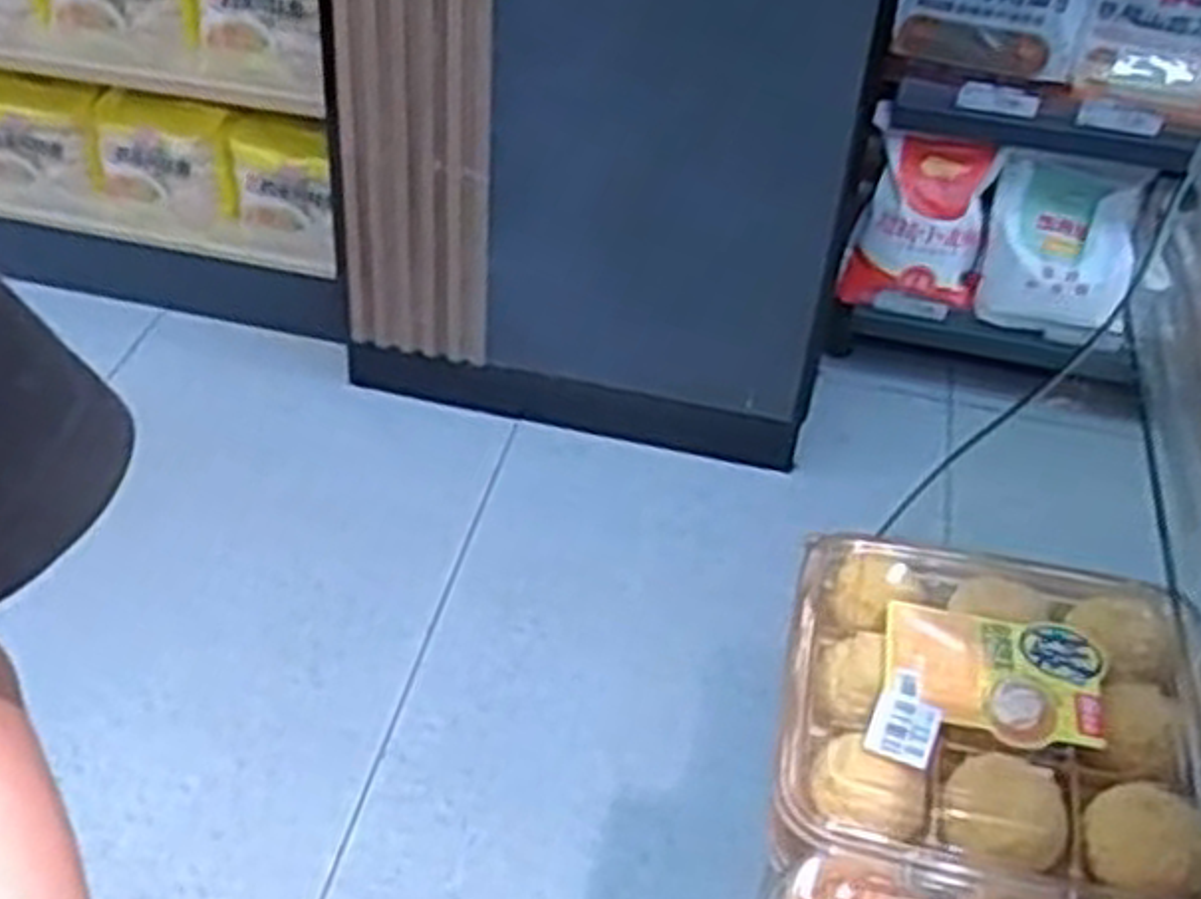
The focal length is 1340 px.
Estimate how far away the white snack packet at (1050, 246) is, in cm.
179.9
